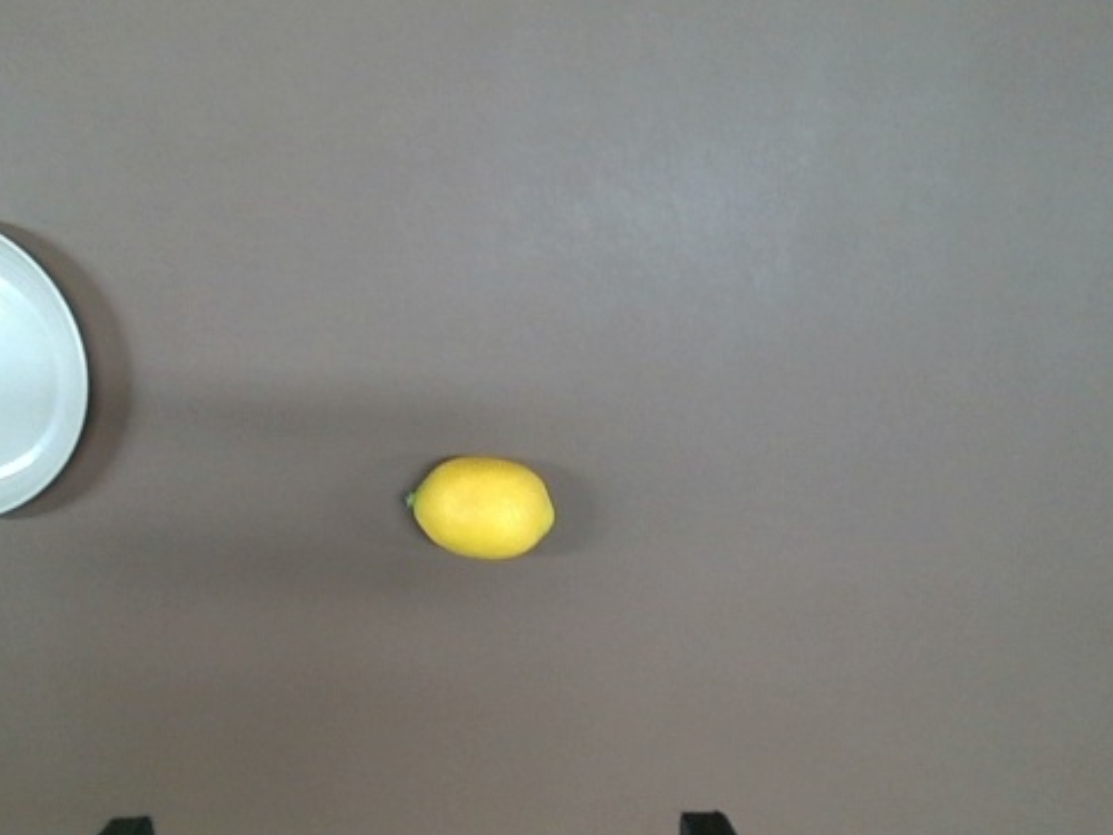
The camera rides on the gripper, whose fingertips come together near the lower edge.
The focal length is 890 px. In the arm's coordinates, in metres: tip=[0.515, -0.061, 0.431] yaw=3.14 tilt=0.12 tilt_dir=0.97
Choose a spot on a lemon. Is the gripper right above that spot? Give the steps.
Lemon: pixel (486, 509)
Going straight down, the gripper lands at: (498, 463)
Error right in the image ≈ -0.007 m
Error up in the image ≈ -0.025 m
Image right, in the arm's axes = (cos(yaw), sin(yaw)) = (cos(3.14), sin(3.14)) = (-1.000, 0.002)
Image up, in the arm's axes = (-sin(yaw), cos(yaw)) = (-0.002, -1.000)
Move = error right × image right + error up × image up = -0.007 × (-1.000, 0.002) + (-0.025) × (-0.002, -1.000) = (0.007, 0.025) m
Target = tip + move = (0.515, -0.061) + (0.007, 0.025) = (0.522, -0.036) m
Distance to move = √(0.007² + 0.025²) = 0.026 m
Lined up (within 0.02 m)? 0.026 ≥ 0.02, so no
